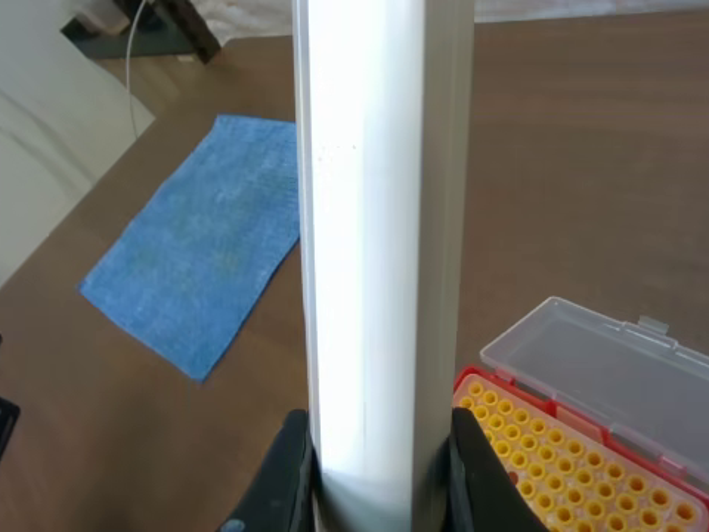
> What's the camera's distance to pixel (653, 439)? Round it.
~25 cm
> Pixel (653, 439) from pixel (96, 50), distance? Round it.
~159 cm
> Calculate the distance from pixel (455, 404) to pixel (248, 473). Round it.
~19 cm
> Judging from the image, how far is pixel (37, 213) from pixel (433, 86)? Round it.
~172 cm
